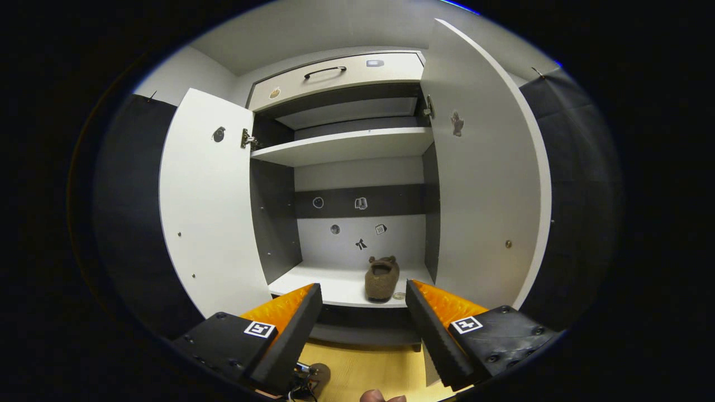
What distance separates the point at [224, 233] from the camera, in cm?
31.4 centimeters.
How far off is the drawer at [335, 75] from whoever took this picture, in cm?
33.9 centimeters.
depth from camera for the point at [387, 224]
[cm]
65.8 centimeters.
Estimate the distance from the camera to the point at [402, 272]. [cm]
56.8 centimeters.
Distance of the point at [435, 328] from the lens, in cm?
6.8 centimeters.
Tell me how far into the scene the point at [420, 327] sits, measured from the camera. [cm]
8.8 centimeters.
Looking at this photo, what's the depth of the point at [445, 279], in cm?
30.8 centimeters.
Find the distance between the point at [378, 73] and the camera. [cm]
32.5 centimeters.
